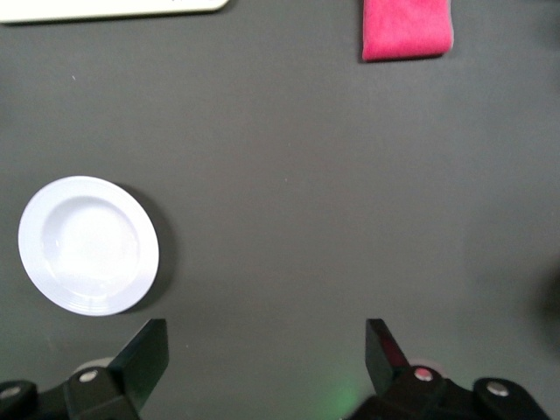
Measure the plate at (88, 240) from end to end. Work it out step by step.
Physical size ≈ 22.2 cm
Opposite edges: (36, 193), (140, 297)
Apparent size = √((140 - 36)² + (297 - 193)²) = 147 px
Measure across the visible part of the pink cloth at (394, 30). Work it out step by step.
Physical size ≈ 11.8 cm
Opposite edges: (363, 30), (451, 30)
Apparent size = 451 - 363 = 88 px
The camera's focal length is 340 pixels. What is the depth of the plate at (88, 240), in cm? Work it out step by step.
Distance from the camera = focal length × physical size / apparent size = 340 × 22.2 / 147 = 51.3 cm
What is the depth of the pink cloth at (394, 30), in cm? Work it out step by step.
Distance from the camera = focal length × physical size / apparent size = 340 × 11.8 / 88 = 45.6 cm
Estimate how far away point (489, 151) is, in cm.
49.7
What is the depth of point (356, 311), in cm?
54.8
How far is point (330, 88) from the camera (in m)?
0.492
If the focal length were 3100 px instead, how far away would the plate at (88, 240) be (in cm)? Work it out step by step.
Distance from the camera = focal length × physical size / apparent size = 3100 × 22.2 / 147 = 468.2 cm
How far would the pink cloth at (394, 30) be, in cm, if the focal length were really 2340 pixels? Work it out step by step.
Distance from the camera = focal length × physical size / apparent size = 2340 × 11.8 / 88 = 313.8 cm
